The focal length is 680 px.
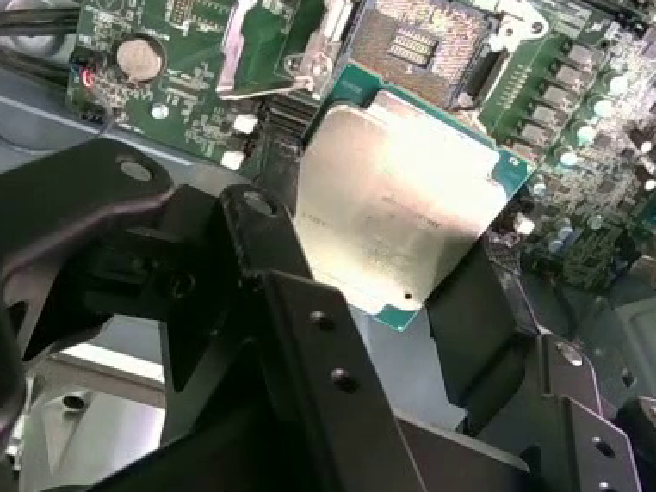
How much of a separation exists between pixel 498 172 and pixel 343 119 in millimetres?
36

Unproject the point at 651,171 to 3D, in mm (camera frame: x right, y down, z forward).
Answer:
(160, -37, 335)

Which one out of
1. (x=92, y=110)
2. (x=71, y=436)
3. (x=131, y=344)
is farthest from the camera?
(x=71, y=436)

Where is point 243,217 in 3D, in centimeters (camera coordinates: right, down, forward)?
(-1.3, -0.4, 10.7)

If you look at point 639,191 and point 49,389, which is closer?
point 639,191

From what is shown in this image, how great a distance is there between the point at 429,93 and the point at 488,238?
0.587 feet

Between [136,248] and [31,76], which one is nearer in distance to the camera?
[136,248]

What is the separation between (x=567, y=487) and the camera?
8.5cm

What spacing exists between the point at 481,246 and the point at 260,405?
8.0 cm

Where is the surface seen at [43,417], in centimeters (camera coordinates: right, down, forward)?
(-18.3, 11.0, 43.6)

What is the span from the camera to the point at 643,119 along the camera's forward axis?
12.67 inches

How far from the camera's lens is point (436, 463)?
84 mm

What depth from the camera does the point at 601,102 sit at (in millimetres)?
311

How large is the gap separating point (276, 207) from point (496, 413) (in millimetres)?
52

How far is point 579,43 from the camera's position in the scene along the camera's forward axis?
30.0 cm

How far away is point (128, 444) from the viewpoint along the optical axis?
406 mm

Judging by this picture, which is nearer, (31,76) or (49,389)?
(31,76)

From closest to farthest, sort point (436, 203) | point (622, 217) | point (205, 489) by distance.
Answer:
point (205, 489)
point (436, 203)
point (622, 217)

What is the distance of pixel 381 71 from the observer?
12.25 inches

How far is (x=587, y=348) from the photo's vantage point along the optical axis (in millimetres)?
333

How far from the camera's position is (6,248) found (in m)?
0.079
